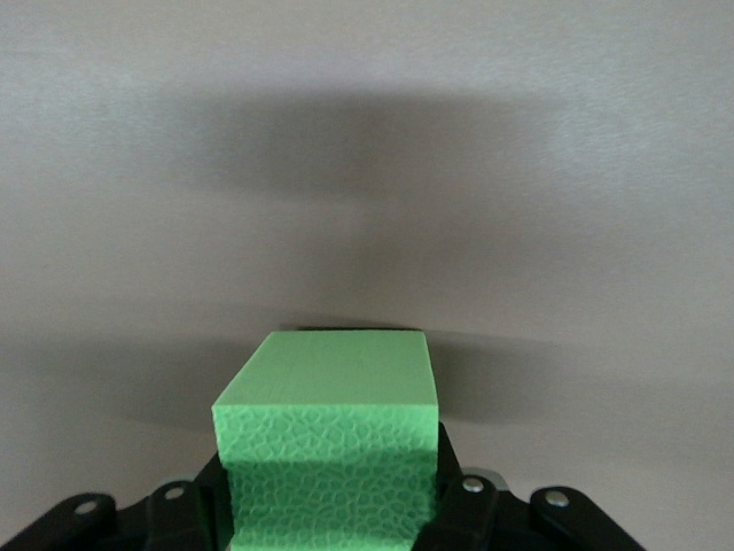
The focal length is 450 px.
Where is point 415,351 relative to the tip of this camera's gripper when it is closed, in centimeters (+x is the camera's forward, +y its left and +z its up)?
(-0.7, -2.7, 3.4)

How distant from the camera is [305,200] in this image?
17.2cm

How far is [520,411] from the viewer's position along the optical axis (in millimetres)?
182

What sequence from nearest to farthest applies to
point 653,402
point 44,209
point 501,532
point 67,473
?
1. point 501,532
2. point 653,402
3. point 44,209
4. point 67,473

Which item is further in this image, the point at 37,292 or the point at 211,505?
the point at 37,292

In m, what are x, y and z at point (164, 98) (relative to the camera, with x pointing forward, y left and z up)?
(0.169, 0.079, 0.069)

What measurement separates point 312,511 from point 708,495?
0.540 ft

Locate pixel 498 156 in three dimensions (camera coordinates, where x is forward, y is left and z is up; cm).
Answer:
(15.5, -4.5, 4.2)

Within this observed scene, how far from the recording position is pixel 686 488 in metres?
0.18

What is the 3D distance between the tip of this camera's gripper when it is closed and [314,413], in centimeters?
5.1

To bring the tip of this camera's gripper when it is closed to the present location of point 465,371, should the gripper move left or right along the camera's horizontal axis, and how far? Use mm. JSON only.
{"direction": "right", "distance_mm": 50}

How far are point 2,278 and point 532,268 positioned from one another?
237 mm

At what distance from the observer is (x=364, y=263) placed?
0.17m

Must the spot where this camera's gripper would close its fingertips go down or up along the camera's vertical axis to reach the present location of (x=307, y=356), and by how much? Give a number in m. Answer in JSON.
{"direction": "up", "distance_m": 0.032}

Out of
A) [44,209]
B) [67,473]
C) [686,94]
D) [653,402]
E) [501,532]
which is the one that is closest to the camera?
[501,532]

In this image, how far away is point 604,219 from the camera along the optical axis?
0.509 ft

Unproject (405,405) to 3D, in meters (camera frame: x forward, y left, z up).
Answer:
(0.118, -0.009, -0.034)

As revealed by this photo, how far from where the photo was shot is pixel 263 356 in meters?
0.15

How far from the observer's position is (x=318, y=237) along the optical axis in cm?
17.5

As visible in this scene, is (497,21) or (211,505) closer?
(211,505)

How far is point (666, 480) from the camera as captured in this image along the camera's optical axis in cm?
18.0

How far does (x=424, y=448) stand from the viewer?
11.9 centimetres

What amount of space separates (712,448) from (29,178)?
30.3 cm

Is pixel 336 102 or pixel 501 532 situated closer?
pixel 501 532

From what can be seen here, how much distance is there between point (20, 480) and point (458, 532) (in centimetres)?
27.0

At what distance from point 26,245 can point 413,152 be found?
0.18 meters

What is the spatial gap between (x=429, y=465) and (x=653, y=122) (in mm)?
130
